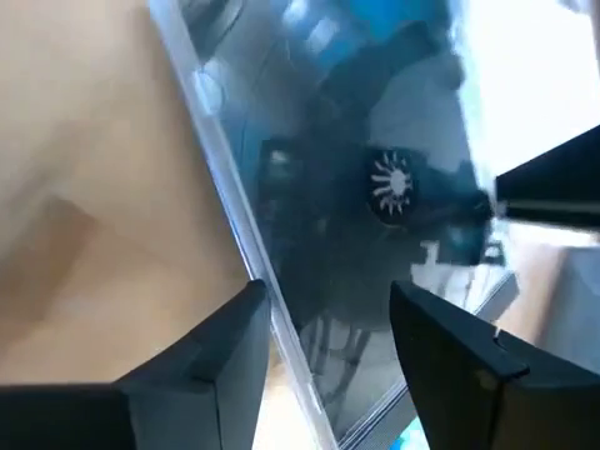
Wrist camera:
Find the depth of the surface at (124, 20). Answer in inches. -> 3.8
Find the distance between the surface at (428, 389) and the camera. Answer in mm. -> 83
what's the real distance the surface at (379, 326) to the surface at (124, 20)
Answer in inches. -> 4.8
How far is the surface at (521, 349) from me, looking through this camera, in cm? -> 6.7
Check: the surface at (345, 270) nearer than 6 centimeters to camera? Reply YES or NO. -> NO
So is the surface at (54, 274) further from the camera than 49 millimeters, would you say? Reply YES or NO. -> YES
